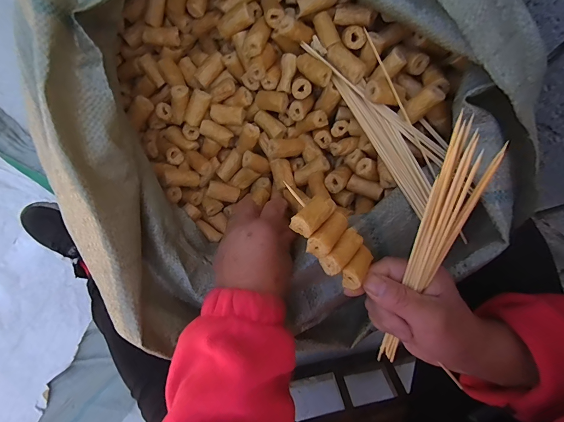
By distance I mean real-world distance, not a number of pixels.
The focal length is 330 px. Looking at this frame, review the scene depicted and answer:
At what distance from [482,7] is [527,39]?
53mm

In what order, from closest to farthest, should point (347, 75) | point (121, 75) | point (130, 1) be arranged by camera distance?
point (347, 75) < point (130, 1) < point (121, 75)

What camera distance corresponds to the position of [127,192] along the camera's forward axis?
29.7 cm

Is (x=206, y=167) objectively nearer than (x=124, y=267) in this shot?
No

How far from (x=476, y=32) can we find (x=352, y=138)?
14.3 cm

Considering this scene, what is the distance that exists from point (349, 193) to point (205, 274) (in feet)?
0.590

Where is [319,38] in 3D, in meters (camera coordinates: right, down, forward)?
(0.039, -0.182, 0.343)

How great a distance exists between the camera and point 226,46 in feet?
1.275

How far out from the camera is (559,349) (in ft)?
0.842

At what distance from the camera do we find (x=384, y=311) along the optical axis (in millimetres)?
266

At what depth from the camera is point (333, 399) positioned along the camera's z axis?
2.288 feet

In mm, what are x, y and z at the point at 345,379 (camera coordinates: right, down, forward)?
(137, 362, 701)

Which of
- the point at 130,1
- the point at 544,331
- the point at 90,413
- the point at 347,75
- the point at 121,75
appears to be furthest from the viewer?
the point at 90,413

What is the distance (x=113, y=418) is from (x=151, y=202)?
632mm

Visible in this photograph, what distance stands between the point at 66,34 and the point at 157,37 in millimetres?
139

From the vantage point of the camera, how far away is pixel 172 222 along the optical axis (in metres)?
0.348

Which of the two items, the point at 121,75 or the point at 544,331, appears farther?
the point at 121,75

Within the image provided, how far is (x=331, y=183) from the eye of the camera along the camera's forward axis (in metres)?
0.353

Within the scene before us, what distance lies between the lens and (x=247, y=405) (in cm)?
22.4

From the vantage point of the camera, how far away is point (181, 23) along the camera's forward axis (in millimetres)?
385

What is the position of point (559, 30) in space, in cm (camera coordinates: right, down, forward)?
(30.4, -19.7, 35.7)

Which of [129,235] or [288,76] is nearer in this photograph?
[129,235]

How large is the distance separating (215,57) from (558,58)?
15.77 inches
